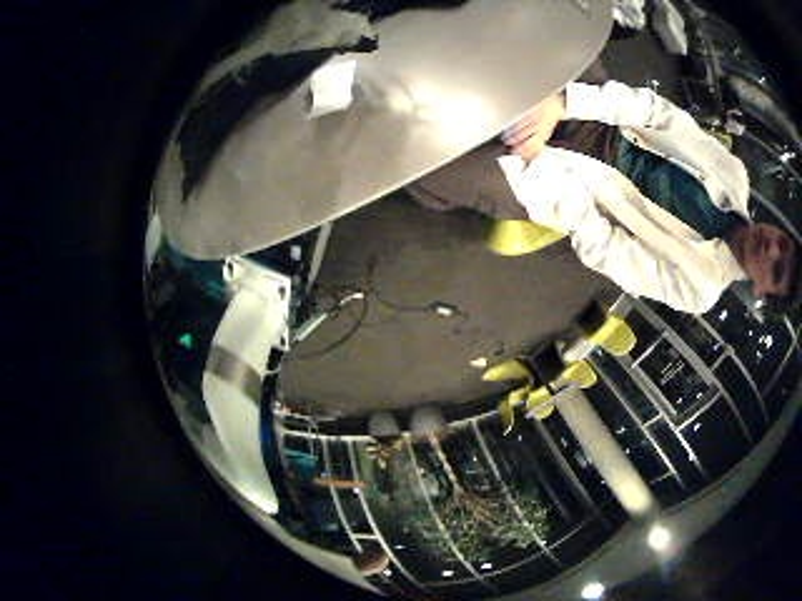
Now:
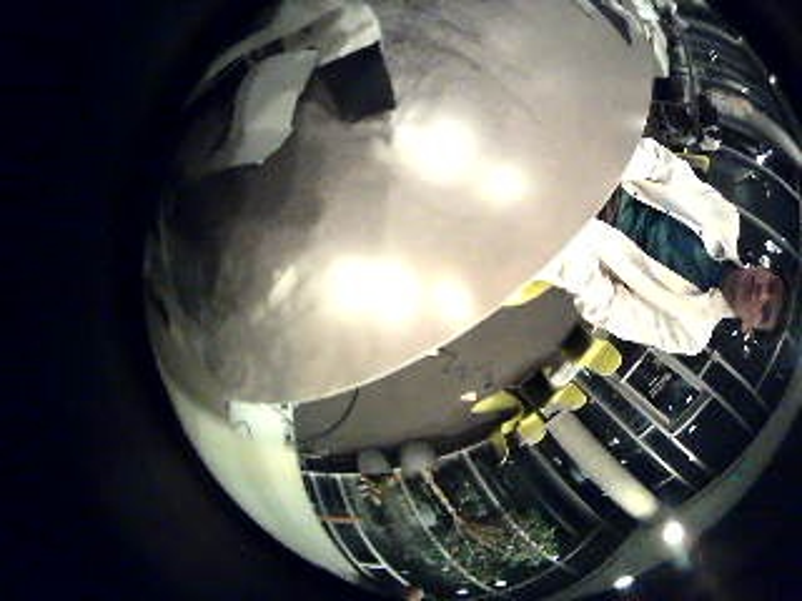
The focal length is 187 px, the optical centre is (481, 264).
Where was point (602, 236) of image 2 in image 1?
[600, 175]
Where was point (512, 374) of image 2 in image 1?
[525, 344]
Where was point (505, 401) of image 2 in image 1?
[515, 372]
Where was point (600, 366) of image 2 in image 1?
[613, 346]
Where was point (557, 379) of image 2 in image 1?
[570, 355]
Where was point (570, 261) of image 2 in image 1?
[565, 196]
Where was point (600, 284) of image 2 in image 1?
[596, 222]
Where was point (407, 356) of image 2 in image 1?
[374, 190]
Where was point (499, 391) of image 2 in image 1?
[511, 361]
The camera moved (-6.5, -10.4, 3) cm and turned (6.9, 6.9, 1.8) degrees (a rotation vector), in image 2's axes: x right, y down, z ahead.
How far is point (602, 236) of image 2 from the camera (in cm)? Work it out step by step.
Same point in image 1: (600, 175)
Lens distortion: too large to triangulate
Depth ≈ 38.5 cm
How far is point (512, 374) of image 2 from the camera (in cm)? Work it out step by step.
Same point in image 1: (525, 344)
Lens distortion: too large to triangulate
Depth ≈ 205.4 cm
